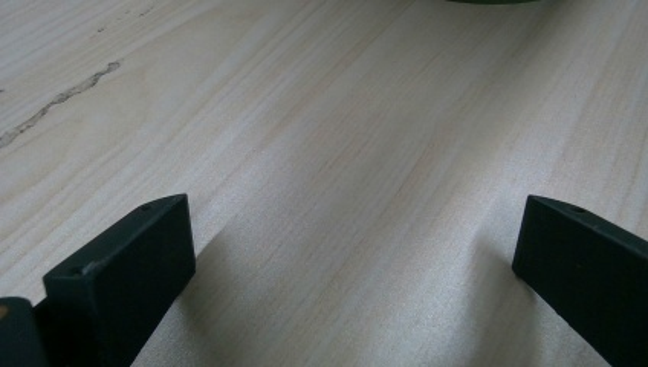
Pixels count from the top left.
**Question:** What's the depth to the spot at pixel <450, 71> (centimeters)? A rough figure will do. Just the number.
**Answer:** 13

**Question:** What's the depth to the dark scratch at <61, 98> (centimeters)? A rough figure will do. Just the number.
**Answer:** 13

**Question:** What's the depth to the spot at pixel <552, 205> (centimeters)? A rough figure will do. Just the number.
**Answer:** 8

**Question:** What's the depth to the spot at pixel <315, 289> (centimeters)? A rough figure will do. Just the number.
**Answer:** 10

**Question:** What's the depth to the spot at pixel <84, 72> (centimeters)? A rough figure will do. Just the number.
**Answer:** 13

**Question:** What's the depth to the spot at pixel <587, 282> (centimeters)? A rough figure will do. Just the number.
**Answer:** 7

